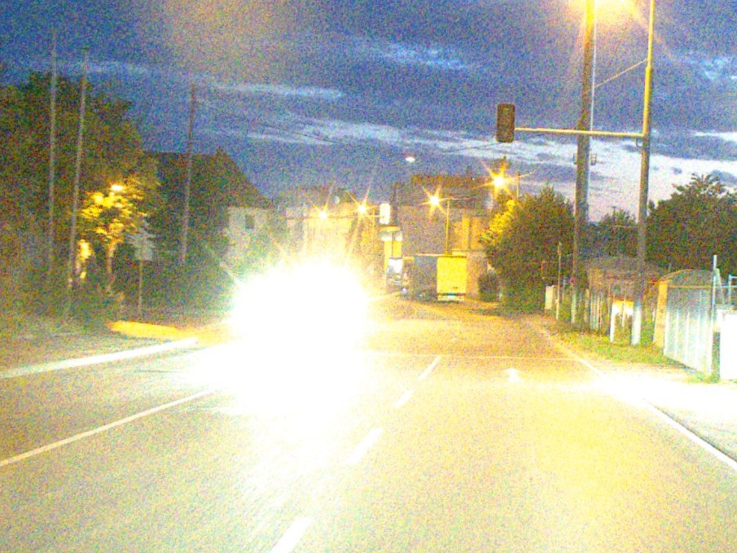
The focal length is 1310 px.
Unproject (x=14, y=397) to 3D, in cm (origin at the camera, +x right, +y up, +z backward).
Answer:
(-498, -162, -1917)

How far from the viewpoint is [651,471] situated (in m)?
11.8

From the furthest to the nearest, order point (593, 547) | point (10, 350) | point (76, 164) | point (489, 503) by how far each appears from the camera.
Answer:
1. point (76, 164)
2. point (10, 350)
3. point (489, 503)
4. point (593, 547)

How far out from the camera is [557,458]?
41.0 ft

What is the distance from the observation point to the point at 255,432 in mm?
14598

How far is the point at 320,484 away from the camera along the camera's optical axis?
10.7m

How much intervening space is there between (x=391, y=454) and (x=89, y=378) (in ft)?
37.6

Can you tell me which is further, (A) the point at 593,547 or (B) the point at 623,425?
(B) the point at 623,425

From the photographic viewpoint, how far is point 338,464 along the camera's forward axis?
11810 mm

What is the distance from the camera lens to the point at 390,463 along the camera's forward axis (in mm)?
11930

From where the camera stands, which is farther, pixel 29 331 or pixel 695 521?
pixel 29 331

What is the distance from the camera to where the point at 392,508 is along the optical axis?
31.0 feet

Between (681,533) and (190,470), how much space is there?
4.61 meters

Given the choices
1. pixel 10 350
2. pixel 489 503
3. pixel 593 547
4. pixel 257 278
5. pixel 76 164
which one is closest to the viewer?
pixel 593 547

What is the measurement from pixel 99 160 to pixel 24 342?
9.68 metres

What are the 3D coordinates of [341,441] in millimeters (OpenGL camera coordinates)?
(-275, -1640, -13849)

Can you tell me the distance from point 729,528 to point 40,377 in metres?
16.1

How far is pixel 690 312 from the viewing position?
95.9 ft

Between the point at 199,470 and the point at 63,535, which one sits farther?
the point at 199,470

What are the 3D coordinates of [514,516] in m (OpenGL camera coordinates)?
(1.02, -1.61, -9.17)

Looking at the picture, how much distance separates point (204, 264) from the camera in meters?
77.1

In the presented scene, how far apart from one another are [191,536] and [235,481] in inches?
92.7

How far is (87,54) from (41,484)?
26520 mm
